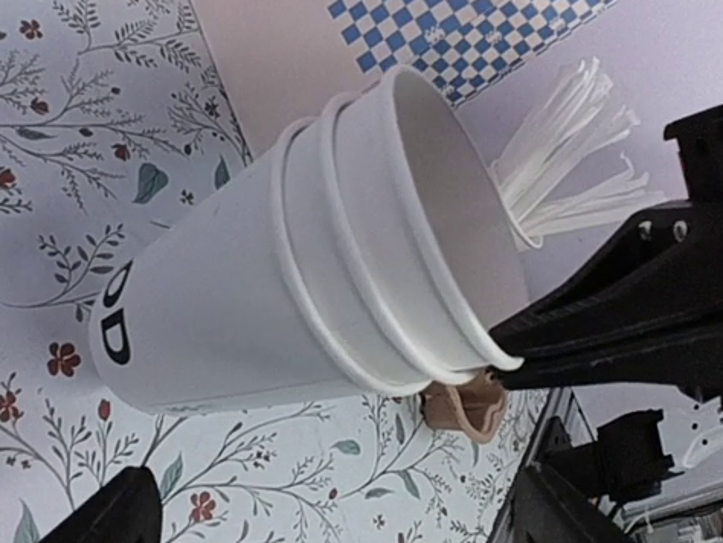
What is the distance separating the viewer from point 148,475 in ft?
0.303

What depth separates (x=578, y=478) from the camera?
0.483 metres

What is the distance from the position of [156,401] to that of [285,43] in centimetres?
27.0

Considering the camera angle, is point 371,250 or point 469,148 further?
point 469,148

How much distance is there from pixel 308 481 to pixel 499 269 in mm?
183

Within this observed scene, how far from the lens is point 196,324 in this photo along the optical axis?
140 millimetres

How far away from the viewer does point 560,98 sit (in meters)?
0.393

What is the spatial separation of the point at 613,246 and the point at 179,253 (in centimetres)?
13.2

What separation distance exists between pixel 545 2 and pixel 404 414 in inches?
12.91

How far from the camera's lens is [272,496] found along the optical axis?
262 millimetres

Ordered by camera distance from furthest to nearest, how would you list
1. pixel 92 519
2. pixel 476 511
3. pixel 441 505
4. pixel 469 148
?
pixel 476 511 > pixel 441 505 > pixel 469 148 > pixel 92 519

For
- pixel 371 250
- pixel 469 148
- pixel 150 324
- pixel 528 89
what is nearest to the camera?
pixel 371 250

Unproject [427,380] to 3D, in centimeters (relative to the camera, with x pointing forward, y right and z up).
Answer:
(13.4, 1.7, -2.9)

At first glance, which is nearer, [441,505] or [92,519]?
[92,519]

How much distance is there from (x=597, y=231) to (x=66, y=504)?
649mm

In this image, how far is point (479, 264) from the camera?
17.5cm

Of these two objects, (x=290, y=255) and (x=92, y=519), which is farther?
(x=290, y=255)

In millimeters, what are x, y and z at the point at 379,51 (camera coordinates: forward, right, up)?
(310, 12, 140)

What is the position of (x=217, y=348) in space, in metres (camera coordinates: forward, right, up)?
(0.140, -0.040, -0.022)

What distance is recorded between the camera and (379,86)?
0.116 meters

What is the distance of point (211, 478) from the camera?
0.782ft

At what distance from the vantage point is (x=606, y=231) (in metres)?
0.632
